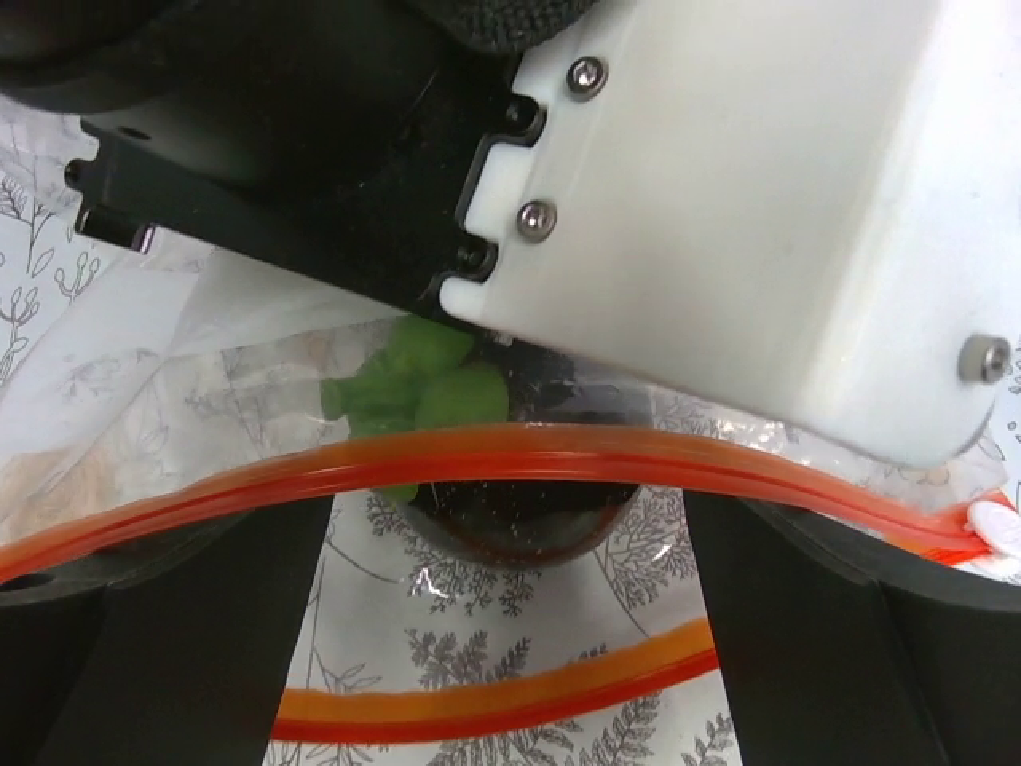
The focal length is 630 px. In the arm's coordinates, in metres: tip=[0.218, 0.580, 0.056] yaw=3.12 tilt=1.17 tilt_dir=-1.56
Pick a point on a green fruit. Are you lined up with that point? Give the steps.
Green fruit: at (423, 347)
Going straight down, the gripper lands at: (505, 470)
Gap right in the picture ≈ -0.015 m
Gap up in the picture ≈ 0.022 m
Picture right, in the arm's axes = (cos(yaw), sin(yaw)) = (cos(3.12), sin(3.12)) = (-1.000, 0.022)
Picture up, in the arm's axes = (-sin(yaw), cos(yaw)) = (-0.022, -1.000)
Move = gap right × picture right + gap up × picture up = -0.015 × (-1.000, 0.022) + 0.022 × (-0.022, -1.000) = (0.015, -0.022) m
Goal = tip + move = (0.218, 0.580) + (0.015, -0.022) = (0.233, 0.558) m
Length of the move = √(0.015² + (-0.022)²) = 0.027 m
Lined up (within 0.02 m)? 0.027 ≥ 0.02, so no
